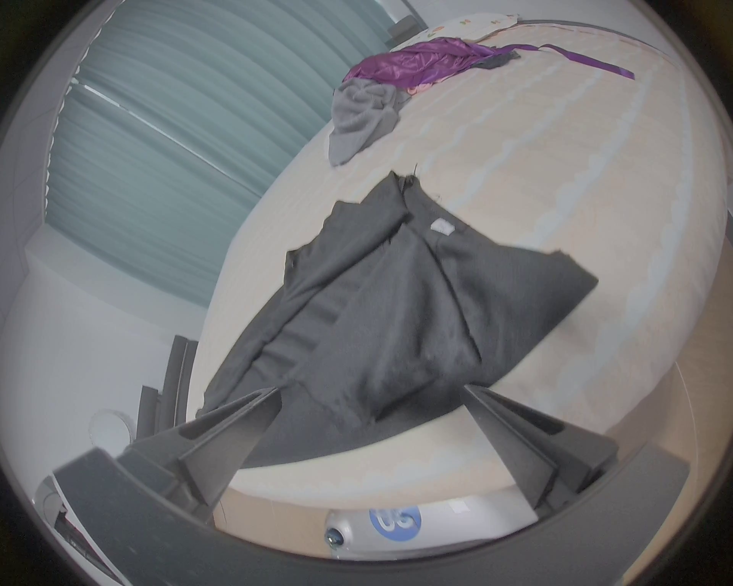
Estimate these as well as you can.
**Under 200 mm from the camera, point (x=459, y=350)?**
Yes.

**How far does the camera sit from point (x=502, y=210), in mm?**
About 125 mm.

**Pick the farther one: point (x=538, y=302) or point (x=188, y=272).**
Farther: point (x=188, y=272)

